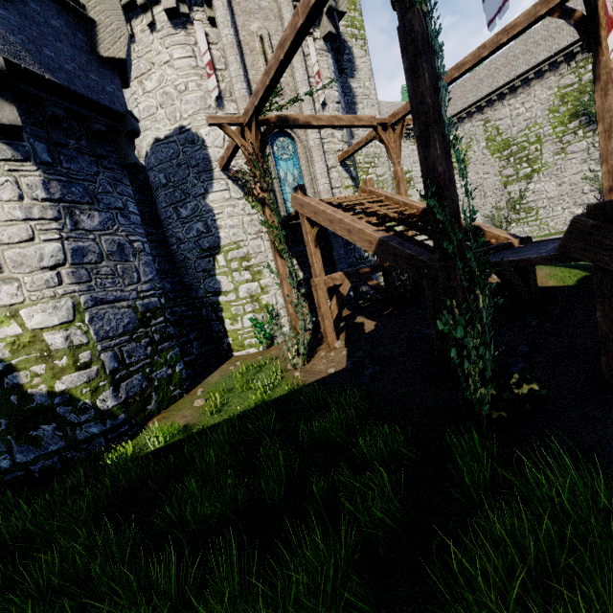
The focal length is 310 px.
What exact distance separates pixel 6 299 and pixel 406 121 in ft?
44.8

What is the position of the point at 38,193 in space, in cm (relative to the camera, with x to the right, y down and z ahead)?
(-588, -247, 673)

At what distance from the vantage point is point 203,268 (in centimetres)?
1306

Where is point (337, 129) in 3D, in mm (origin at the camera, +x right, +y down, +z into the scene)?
(1500, -8518, 14773)

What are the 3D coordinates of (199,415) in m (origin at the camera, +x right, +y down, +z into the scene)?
(-2.78, 2.83, 7.98)

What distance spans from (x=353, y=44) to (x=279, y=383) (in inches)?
850

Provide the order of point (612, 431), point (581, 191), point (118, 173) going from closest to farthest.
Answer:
point (612, 431), point (118, 173), point (581, 191)

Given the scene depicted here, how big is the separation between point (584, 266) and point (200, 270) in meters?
13.1

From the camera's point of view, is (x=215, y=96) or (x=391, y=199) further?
(x=215, y=96)

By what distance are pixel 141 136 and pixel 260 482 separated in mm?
14219

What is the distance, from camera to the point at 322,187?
548 inches

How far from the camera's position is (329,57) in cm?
1461

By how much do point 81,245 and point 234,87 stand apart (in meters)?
8.95

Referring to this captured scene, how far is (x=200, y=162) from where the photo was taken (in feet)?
40.0

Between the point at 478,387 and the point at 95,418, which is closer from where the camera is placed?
the point at 478,387

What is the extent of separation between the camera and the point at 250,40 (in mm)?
12703

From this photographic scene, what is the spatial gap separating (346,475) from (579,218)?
4.68 metres

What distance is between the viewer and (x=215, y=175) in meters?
12.3

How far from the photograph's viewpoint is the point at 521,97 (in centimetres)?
2622

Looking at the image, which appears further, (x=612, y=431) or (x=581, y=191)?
(x=581, y=191)

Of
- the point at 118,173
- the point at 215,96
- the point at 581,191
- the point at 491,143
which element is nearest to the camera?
the point at 118,173

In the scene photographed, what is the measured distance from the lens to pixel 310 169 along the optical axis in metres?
14.1

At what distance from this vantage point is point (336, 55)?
632 inches
